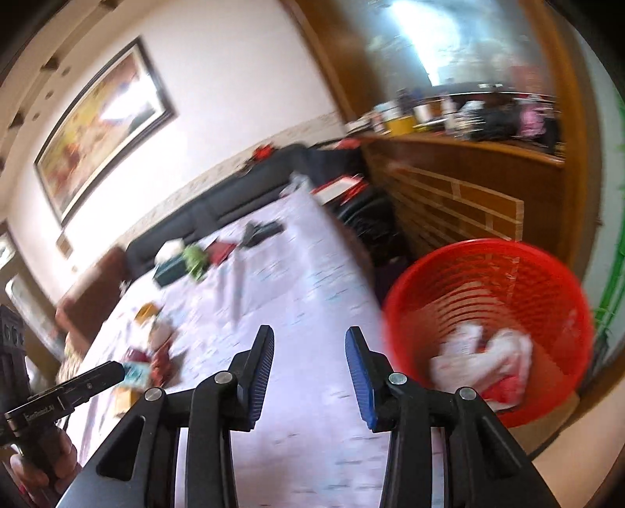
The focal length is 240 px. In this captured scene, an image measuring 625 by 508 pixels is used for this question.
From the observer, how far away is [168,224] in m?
1.637

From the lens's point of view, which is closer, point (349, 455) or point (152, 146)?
point (349, 455)

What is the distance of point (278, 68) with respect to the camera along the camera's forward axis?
51.80 inches

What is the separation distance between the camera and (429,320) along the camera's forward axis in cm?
25.2

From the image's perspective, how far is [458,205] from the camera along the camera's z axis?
53.9cm

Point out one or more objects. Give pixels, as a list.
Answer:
- red basket (547,274)

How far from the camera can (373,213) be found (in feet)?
3.656

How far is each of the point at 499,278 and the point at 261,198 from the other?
154.2 cm

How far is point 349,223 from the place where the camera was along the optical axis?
1124 mm

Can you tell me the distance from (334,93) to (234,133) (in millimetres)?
806

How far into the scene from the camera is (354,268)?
36.0 centimetres

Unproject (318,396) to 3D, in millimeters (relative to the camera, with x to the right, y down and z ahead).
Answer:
(10, 123, 211)

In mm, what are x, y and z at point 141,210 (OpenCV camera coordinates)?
(-1495, -538, 1728)

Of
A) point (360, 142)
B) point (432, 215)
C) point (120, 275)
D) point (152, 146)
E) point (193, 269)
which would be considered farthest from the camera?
point (120, 275)

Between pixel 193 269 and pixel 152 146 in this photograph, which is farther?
pixel 152 146

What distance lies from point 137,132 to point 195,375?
2.084 meters

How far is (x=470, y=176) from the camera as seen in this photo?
439 millimetres

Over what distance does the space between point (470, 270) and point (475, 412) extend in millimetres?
241
